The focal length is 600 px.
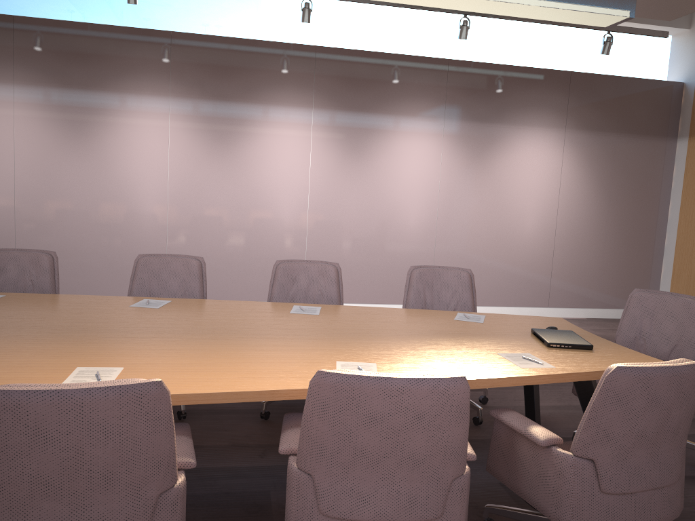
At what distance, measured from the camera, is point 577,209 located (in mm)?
7524

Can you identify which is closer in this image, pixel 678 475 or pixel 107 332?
pixel 678 475

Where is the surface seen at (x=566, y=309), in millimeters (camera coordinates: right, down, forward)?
(2793, 628, 7679)

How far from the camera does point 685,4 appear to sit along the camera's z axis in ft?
15.8

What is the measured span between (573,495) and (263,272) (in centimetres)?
517

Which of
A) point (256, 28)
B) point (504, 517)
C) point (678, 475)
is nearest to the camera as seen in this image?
point (678, 475)

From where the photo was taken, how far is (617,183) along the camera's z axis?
24.8 feet

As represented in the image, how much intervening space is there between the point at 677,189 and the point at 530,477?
6603 mm

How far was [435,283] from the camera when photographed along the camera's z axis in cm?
435

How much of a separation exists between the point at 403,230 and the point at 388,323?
391 cm

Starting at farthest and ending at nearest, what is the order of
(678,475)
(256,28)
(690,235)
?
(690,235) > (256,28) > (678,475)

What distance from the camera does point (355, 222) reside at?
7041mm

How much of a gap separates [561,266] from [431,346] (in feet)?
17.1

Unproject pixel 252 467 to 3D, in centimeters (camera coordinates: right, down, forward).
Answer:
(-50, 109, 317)

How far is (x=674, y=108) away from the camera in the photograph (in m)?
7.58

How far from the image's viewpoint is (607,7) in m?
2.94

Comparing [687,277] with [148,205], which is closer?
[148,205]

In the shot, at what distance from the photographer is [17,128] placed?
6.27m

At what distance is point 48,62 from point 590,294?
270 inches

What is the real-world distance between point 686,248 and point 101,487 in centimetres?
761

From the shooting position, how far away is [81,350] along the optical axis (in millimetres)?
2509

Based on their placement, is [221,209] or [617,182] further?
[617,182]

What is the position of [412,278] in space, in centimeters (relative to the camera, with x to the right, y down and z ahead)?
(47, 13, 433)
